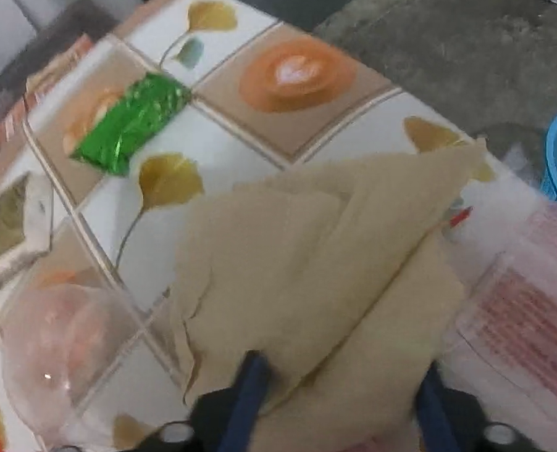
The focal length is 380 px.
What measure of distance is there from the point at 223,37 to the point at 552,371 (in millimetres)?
259

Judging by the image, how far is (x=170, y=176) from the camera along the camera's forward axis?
0.192 meters

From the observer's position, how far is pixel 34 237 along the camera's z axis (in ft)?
0.626

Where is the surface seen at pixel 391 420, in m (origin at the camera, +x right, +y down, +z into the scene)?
(0.033, 0.058, 0.099)

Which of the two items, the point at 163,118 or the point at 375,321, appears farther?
the point at 163,118

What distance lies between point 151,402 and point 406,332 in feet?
0.364

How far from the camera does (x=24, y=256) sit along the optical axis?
0.194m

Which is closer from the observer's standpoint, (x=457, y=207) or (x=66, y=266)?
(x=457, y=207)

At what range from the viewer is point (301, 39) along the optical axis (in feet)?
0.699

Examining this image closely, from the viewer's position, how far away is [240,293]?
13.3 centimetres

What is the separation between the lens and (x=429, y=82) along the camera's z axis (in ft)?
2.474

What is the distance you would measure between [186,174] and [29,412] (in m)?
0.160

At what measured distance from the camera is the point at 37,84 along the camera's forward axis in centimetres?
43.0

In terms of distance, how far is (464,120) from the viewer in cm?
69.0

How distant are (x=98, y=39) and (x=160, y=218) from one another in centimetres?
38.7

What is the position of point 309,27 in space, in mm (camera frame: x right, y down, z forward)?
(65, -527, 905)

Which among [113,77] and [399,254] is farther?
[113,77]

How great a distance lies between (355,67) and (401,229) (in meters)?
0.120

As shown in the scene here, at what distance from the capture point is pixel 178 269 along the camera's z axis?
0.158m

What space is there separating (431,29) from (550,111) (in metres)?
0.370

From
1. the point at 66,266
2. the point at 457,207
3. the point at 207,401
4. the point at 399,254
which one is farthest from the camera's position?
the point at 66,266

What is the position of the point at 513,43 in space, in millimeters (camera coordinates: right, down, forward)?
(568, -490, 750)

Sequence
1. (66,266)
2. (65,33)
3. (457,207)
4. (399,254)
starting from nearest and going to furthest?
(399,254), (457,207), (66,266), (65,33)
